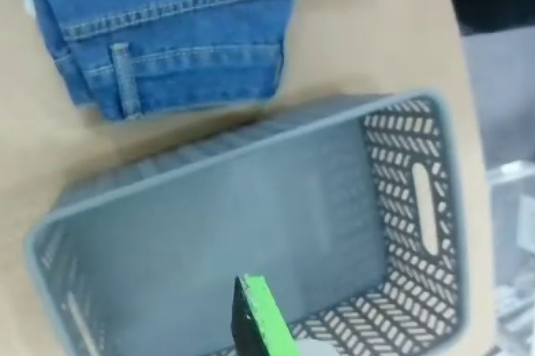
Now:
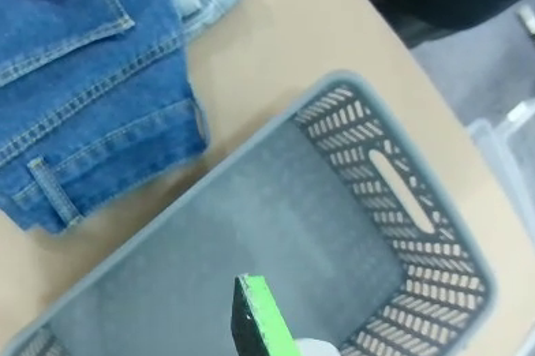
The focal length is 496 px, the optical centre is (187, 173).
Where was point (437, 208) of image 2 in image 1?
[451, 237]
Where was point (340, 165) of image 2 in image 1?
[378, 160]
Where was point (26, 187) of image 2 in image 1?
[102, 67]
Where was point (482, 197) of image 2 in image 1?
[474, 238]
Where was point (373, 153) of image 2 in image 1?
[418, 166]
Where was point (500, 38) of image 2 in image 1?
[524, 96]
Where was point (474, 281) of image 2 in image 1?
[449, 311]
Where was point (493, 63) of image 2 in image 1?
[509, 114]
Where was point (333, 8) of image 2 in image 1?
[427, 19]
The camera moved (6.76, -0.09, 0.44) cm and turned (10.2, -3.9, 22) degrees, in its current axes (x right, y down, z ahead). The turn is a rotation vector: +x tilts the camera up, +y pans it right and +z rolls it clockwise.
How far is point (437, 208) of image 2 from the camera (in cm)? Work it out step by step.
Match in image 1: (451, 237)
Lens distortion: too large to triangulate
Depth: about 32.7 cm
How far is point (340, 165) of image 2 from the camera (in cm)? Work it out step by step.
Match in image 1: (378, 160)
Lens distortion: too large to triangulate
Depth: about 41.4 cm
